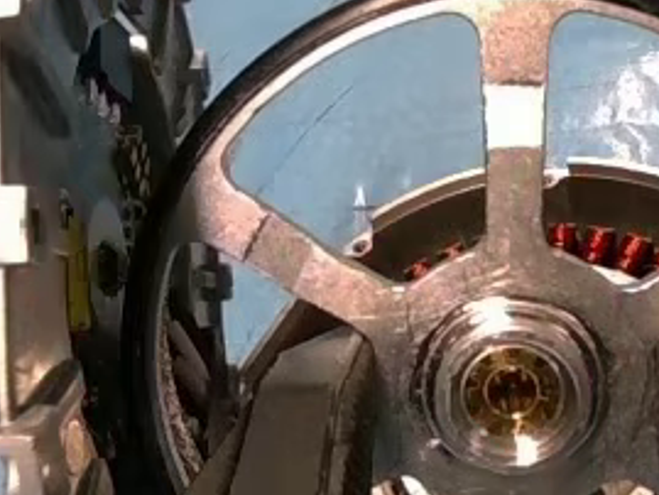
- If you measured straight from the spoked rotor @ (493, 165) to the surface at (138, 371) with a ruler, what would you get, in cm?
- 4.2 centimeters
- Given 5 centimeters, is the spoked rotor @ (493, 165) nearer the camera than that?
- No
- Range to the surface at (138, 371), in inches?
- 4.0 inches
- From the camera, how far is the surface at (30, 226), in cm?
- 8.3 centimeters
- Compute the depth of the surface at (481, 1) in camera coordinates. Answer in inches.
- 3.6 inches
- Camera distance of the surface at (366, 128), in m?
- 0.236 meters
